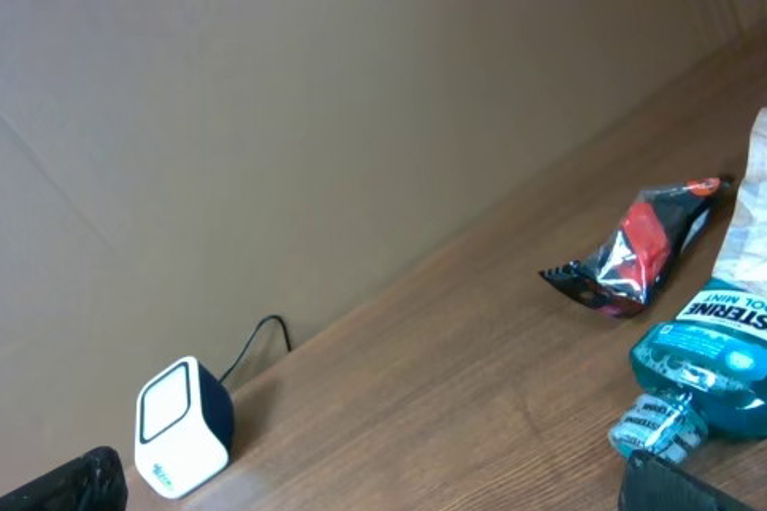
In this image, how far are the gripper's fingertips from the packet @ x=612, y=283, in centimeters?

32.1 centimeters.

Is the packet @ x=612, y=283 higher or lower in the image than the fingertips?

Higher.

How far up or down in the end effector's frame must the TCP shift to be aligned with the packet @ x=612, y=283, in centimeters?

Down by 8.0 centimeters.

